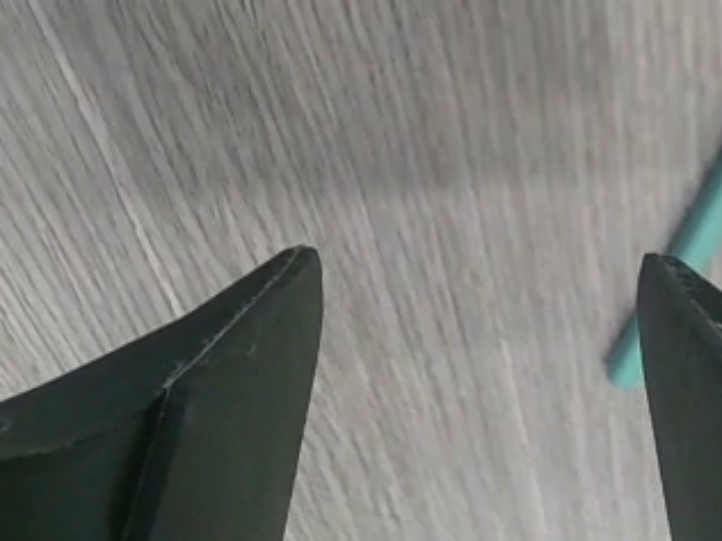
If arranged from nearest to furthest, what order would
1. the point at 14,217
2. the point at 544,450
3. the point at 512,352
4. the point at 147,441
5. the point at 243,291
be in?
the point at 147,441 → the point at 243,291 → the point at 14,217 → the point at 512,352 → the point at 544,450

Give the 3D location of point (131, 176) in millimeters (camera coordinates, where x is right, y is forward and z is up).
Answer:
(-43, 177, 18)

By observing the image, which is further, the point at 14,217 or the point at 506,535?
the point at 506,535

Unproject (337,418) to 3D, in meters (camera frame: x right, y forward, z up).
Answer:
(-0.005, 0.225, -0.035)

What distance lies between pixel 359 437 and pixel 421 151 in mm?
89

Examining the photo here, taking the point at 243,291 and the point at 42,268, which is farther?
the point at 42,268

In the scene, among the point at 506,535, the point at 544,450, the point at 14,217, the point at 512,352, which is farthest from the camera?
the point at 506,535

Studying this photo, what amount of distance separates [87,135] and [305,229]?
0.044m

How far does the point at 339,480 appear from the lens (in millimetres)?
243

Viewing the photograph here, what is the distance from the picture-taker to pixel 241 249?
0.188m

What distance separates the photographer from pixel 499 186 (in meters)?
0.173

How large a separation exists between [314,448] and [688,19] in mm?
141

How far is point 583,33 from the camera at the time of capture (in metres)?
0.149

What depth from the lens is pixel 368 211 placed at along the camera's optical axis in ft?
0.589

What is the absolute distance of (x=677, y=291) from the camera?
0.120 meters

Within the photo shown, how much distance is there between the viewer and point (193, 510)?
93 mm

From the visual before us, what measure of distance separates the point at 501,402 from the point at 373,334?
0.127 ft

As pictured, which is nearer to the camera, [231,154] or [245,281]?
[245,281]

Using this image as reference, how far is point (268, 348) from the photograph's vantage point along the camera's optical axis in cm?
11.9

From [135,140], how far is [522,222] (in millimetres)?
76

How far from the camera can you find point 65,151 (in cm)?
17.4

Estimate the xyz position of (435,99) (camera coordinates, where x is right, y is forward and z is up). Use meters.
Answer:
(0.013, 0.160, 0.031)

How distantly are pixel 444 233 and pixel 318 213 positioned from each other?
0.026m
